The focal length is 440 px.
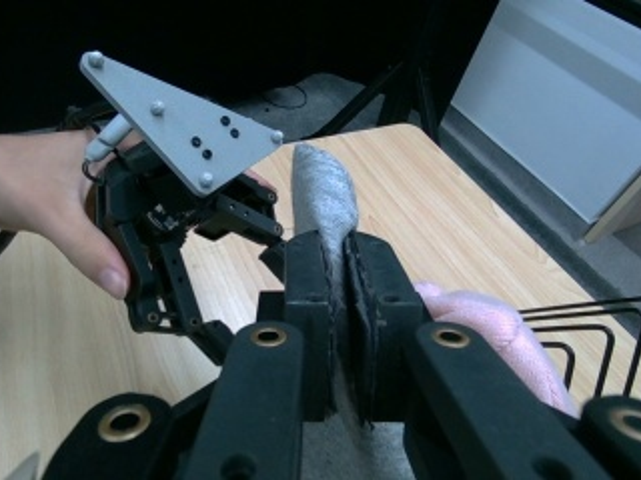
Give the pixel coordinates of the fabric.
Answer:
(325, 197)

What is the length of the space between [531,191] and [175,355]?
151.3 cm

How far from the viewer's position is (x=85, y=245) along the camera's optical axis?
0.209 metres

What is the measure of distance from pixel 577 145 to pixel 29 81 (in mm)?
1671

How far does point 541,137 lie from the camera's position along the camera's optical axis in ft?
4.919

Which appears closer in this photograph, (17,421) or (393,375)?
(393,375)

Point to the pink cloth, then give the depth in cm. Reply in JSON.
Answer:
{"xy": [485, 321], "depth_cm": 20.3}

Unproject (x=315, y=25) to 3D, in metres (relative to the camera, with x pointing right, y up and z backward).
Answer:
(-0.021, 0.811, -1.634)

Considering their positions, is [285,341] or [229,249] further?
[229,249]

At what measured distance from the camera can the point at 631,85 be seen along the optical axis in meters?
1.226

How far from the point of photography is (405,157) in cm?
62.9

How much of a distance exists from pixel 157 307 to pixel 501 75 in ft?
5.417

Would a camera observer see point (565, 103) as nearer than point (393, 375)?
No

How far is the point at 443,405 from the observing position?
5.8 cm

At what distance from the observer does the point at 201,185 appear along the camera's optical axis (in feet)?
0.635

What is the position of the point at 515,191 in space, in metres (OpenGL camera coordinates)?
(0.708, 0.179, -1.618)

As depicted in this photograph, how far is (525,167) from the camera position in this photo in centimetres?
158.3

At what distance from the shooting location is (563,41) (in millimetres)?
1348

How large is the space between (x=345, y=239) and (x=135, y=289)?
0.465ft
